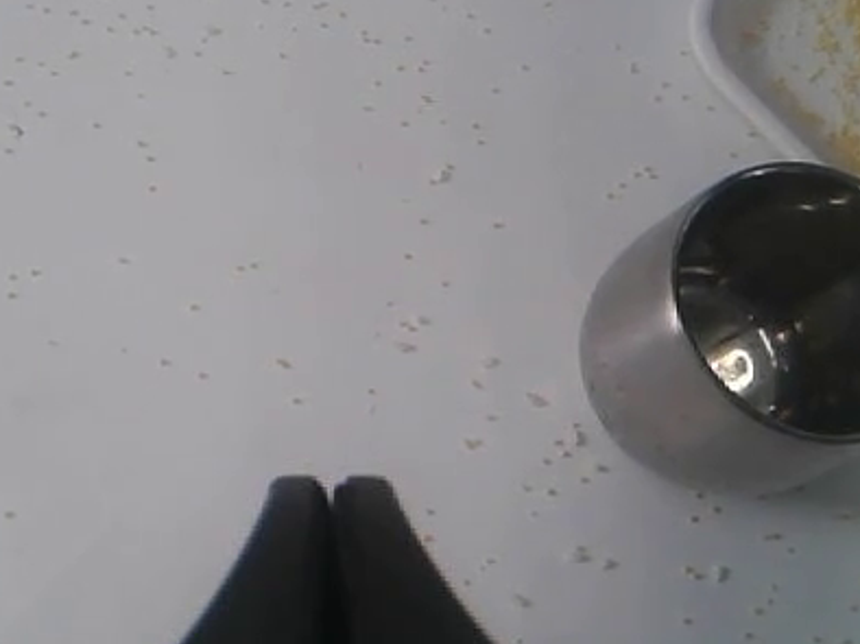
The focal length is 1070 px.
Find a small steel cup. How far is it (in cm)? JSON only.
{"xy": [769, 330], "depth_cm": 31.2}
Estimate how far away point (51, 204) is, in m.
0.33
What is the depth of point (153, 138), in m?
0.34
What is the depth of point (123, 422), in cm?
30.8
